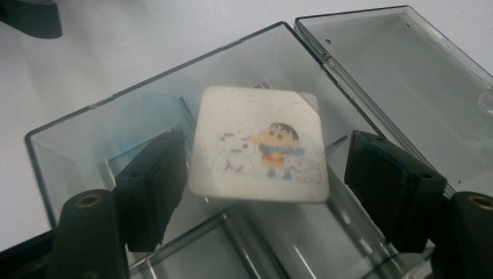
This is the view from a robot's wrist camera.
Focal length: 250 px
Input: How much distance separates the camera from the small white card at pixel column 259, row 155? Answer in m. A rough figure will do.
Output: 0.11 m
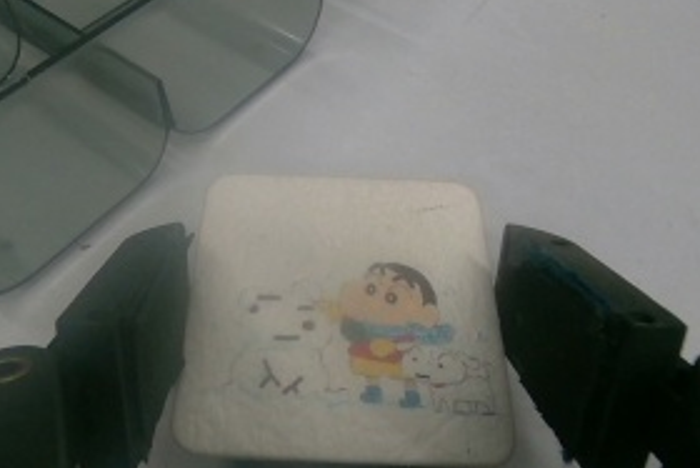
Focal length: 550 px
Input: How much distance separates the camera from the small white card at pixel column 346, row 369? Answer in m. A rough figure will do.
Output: 0.08 m
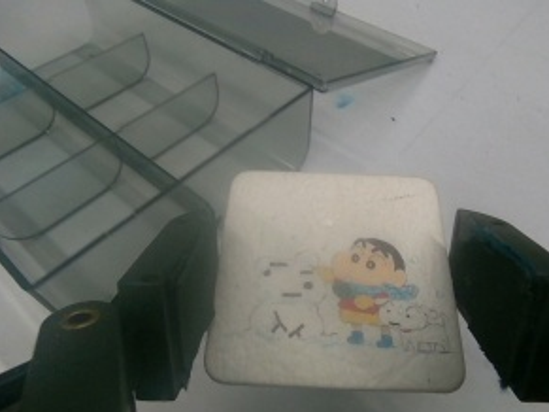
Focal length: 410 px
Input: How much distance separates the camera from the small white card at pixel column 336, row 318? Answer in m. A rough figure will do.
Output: 0.08 m
